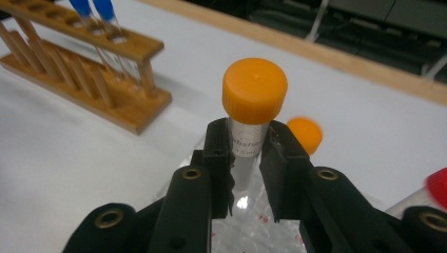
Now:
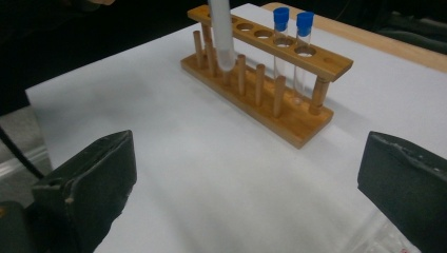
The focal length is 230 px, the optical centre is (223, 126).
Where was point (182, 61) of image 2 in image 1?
[3, 61]
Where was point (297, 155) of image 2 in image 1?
[137, 142]
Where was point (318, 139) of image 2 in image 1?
[159, 122]
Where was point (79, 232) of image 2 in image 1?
on the gripper
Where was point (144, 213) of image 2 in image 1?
out of view
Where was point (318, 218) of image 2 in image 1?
[153, 198]
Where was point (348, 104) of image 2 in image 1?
[190, 83]
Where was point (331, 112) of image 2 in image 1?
[168, 93]
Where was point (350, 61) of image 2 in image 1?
[160, 42]
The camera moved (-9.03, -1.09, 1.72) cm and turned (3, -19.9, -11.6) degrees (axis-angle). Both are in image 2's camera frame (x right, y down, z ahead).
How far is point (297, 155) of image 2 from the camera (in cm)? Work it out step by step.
Match in image 1: (137, 142)
Lens distortion: small
Without the rotation = (137, 142) rotated by (-3, 19.9, 11.6) degrees = (217, 144)
Disparity in x = 217 - 297 = -80 px
Pixels from centre = 217 - 223 = -6 px
Depth = (focal length * move right - pixels from centre * move ahead) / disparity = (230 * (-9.03) - (-6) * 1.72) / (-80) = (-2076.9 - (-10.32)) / (-80) = -2066.58 / (-80) = 25.8 cm
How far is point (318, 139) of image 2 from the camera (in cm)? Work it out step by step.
Match in image 1: (159, 122)
Lens distortion: small
Without the rotation = (159, 122) rotated by (-3, 19.9, 11.6) degrees = (241, 130)
Disparity in x = 241 - 318 = -77 px
Pixels from centre = 241 - 223 = 18 px
Depth = (focal length * move right - pixels from centre * move ahead) / disparity = (230 * (-9.03) - 18 * 1.72) / (-77) = (-2076.9 - 30.96) / (-77) = -2107.86 / (-77) = 27.4 cm
